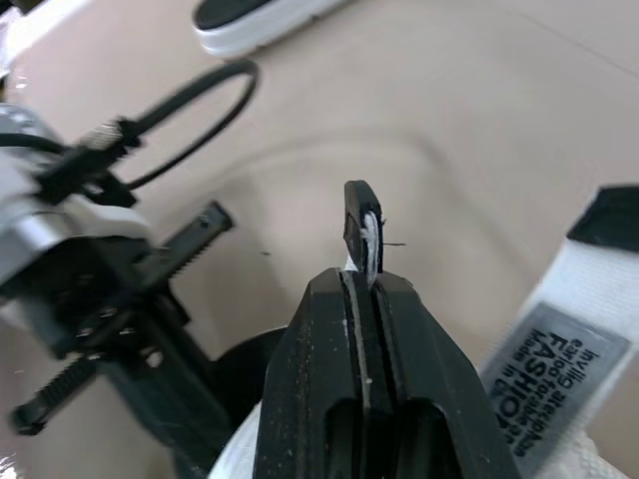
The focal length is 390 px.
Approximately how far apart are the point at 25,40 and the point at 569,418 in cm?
70.7

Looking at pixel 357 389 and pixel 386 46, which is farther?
pixel 386 46

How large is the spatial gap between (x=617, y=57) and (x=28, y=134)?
11.24 inches

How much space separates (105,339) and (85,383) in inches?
1.54

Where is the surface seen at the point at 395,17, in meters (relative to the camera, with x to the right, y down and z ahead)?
(0.052, -0.157, 0.270)

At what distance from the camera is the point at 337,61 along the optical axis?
0.270 meters

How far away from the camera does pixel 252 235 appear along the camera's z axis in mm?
222

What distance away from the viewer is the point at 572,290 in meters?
0.093

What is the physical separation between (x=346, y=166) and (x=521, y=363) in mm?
153

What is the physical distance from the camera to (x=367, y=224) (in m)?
0.089

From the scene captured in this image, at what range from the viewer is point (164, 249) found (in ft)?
0.504

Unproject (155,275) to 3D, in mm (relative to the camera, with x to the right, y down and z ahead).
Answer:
(-63, 13, 147)

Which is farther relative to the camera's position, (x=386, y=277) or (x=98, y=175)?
(x=98, y=175)

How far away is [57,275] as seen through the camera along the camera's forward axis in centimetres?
13.6

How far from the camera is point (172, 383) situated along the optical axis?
14.3 centimetres

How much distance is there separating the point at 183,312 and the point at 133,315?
0.109 feet

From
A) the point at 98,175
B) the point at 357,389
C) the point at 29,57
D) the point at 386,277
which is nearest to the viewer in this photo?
the point at 357,389

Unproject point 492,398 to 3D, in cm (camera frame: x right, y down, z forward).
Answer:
(4.0, 3.6, 9.0)

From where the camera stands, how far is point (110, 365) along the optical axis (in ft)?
0.476

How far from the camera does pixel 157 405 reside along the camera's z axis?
138 mm

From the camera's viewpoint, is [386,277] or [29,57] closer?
[386,277]

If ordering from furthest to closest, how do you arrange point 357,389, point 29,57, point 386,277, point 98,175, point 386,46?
point 29,57
point 386,46
point 98,175
point 386,277
point 357,389

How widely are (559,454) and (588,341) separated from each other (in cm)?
2.5
